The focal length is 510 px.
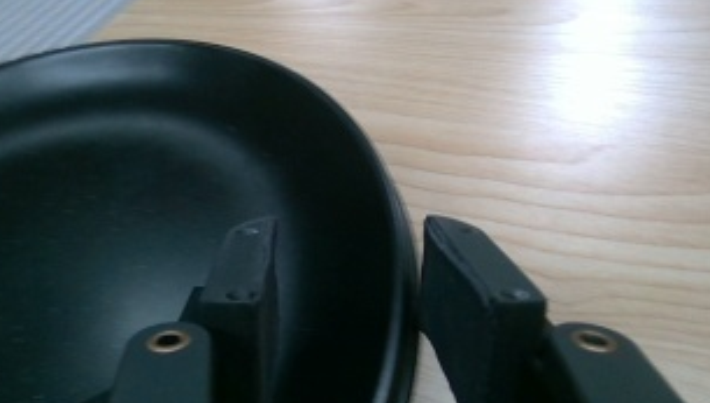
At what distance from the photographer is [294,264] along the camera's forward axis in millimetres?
141

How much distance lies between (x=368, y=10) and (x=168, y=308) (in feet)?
0.671

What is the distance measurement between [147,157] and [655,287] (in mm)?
171

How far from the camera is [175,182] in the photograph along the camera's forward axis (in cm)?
17.3

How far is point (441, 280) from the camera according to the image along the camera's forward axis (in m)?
0.089

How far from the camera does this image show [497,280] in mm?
76

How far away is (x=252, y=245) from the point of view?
0.084m

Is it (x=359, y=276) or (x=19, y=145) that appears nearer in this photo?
(x=359, y=276)

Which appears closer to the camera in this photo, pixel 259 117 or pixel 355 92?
pixel 259 117

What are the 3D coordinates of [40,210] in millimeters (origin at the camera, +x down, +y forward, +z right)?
(3, 170, -112)

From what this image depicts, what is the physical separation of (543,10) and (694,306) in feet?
0.564

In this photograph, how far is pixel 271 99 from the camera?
0.170m

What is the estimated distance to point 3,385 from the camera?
13.0 cm

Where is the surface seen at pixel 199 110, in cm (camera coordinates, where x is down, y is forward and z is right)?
(-3.3, 18.1, -5.7)

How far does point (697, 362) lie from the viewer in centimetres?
14.1

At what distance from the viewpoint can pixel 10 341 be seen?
142 mm

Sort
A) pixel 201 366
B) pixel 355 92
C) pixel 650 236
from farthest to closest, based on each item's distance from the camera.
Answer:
pixel 355 92 > pixel 650 236 > pixel 201 366

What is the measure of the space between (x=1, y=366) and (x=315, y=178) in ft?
0.351

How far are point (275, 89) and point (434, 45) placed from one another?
0.380 ft

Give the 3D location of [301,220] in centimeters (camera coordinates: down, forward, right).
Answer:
(0.6, 15.0, -1.6)

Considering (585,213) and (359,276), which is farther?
(585,213)

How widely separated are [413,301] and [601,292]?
0.086 metres

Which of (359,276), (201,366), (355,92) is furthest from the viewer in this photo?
(355,92)
